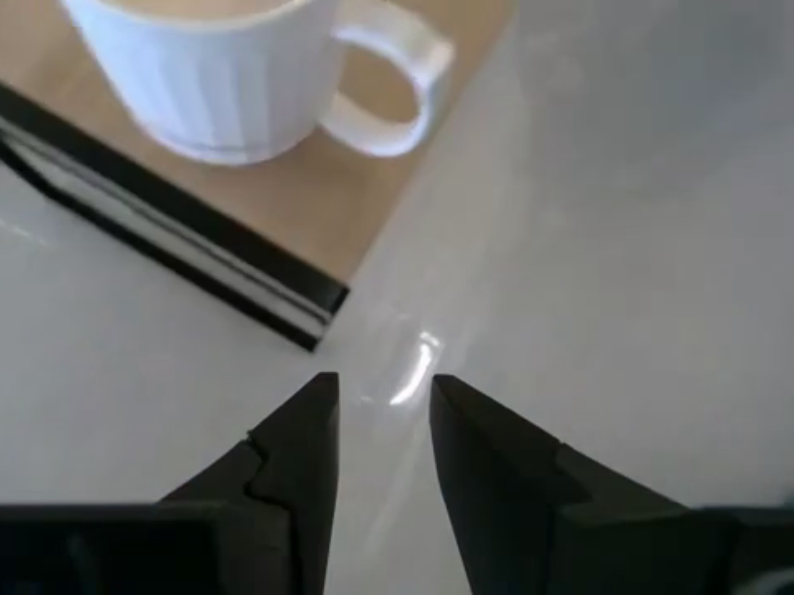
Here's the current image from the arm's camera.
To center on the mug, the arm must translate left.
For the jaws to point directly at the mug, the camera frame direction is up.
